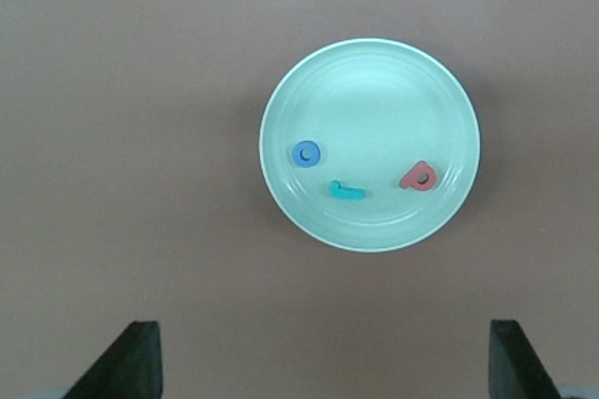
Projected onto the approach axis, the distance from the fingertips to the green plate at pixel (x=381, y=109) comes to 355 mm.
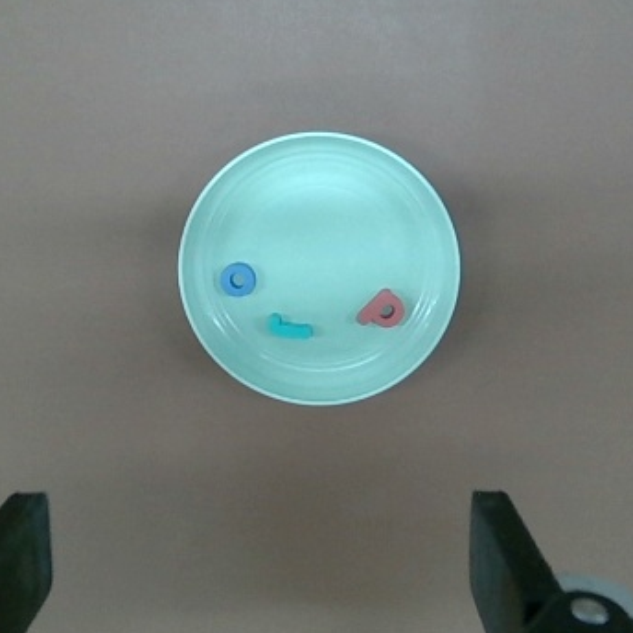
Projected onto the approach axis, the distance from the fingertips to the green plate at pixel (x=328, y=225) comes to 357 mm.
